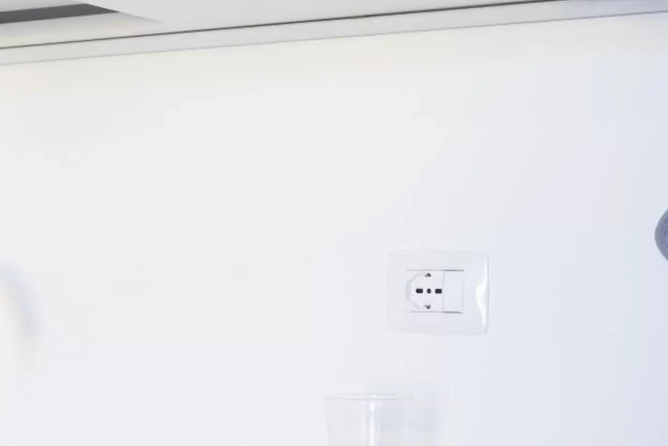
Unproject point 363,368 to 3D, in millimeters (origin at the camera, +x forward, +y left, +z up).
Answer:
(1860, -38, -191)

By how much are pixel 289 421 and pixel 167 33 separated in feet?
1.86

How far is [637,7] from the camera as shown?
167 cm

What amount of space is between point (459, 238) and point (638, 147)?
0.84 feet

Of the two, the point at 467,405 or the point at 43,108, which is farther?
the point at 43,108

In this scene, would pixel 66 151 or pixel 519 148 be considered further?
pixel 66 151

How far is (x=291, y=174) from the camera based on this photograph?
1.93 metres

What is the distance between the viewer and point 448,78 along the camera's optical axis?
1807 mm

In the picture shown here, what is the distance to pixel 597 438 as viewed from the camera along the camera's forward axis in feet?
5.53

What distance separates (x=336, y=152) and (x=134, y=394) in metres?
0.47

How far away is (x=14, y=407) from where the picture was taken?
7.02 ft

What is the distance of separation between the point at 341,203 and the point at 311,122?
12 cm

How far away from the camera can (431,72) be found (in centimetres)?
182

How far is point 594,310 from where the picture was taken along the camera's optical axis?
1697mm

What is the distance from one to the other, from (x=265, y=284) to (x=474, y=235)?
12.6 inches

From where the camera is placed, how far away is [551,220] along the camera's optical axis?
173 centimetres

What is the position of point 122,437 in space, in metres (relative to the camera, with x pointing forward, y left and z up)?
(2.05, 0.31, -0.31)

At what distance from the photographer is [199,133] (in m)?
2.01

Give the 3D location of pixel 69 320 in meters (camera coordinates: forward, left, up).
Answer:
(2.10, 0.39, -0.14)

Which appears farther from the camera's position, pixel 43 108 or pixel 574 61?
pixel 43 108

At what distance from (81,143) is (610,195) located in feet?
2.68
